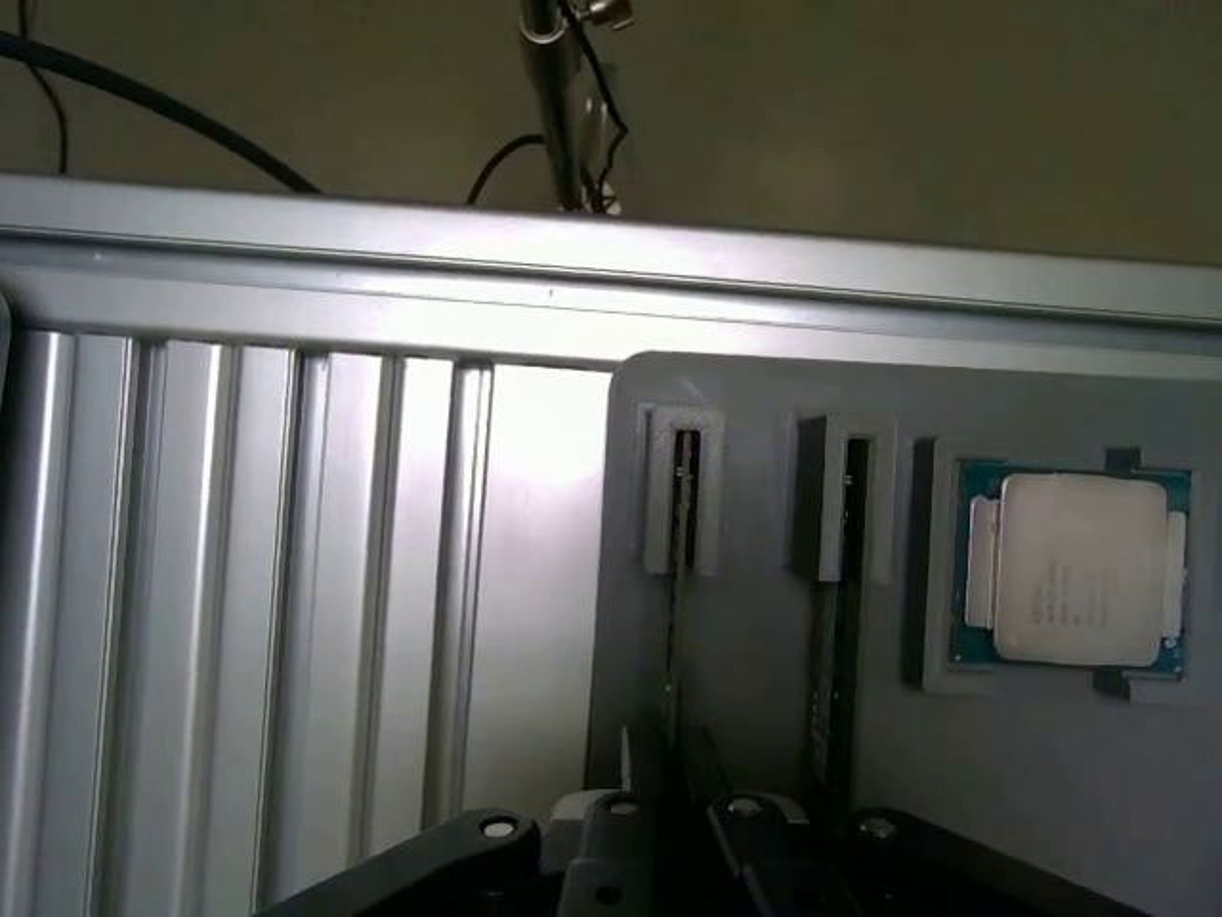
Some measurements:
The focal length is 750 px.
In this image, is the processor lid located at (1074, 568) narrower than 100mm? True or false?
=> true
